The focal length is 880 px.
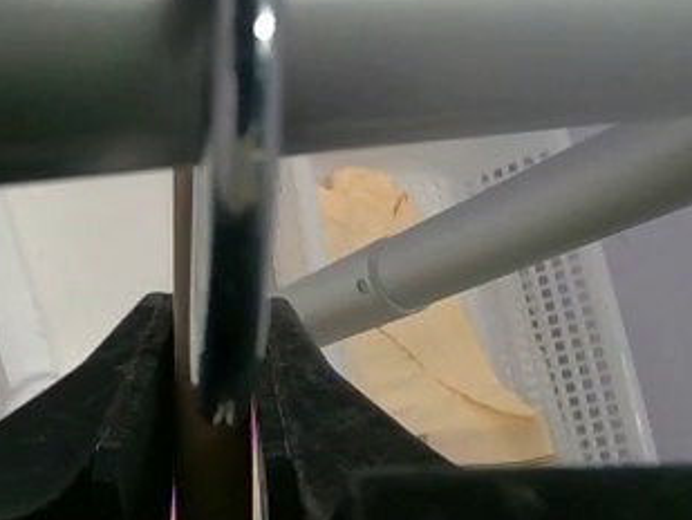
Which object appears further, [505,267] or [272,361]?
[505,267]

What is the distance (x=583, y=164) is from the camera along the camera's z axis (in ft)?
0.588

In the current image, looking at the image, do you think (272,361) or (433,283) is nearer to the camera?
(272,361)

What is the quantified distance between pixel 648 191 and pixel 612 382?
1.729 feet

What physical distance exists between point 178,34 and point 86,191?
520mm

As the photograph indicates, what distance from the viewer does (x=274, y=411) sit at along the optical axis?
0.093 metres

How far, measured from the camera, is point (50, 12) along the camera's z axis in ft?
0.201

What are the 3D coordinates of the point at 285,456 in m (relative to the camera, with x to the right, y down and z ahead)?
(-0.006, 0.018, 0.081)

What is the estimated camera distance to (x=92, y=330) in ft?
1.762

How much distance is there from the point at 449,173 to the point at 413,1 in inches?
26.98

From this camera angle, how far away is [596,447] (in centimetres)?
67.4

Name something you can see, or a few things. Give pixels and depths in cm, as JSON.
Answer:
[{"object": "metal hook", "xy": [245, 1], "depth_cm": 6.5}]

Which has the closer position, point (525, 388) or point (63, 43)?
point (63, 43)

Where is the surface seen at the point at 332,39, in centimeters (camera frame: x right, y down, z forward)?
(-0.1, -1.9, 7.4)

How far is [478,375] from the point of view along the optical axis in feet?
2.285

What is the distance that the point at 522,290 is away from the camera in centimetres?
72.7

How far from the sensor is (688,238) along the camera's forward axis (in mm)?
721

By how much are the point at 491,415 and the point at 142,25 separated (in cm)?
65.0
